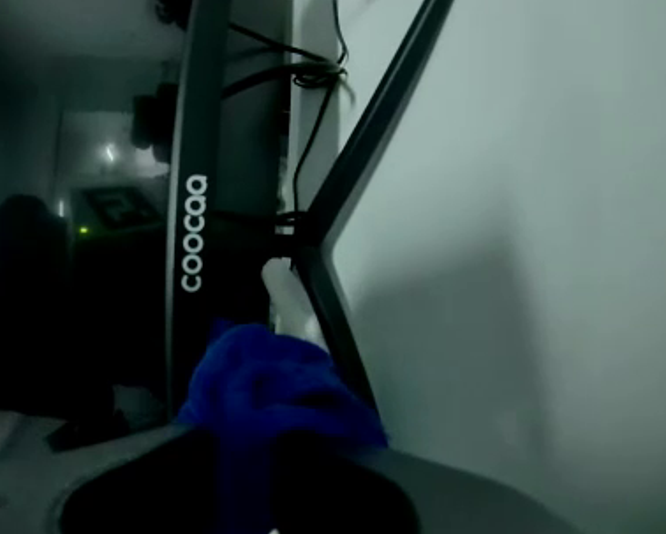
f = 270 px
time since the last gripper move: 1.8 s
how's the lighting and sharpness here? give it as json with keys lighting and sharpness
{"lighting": "dim", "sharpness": "somewhat blurry"}
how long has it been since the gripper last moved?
it's been 1.8 s since the gripper last moved.
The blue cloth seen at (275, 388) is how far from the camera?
0.089m
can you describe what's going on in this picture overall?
the view seems turned on its side, with a dark screen on the left and a black angled leg against a pale wall. a bunched-up piece of fabric sits near the bottom, by the dark gripper parts. some cables hang loosely near the top.
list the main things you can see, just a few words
screen, angled black leg, cables, fabric, wall
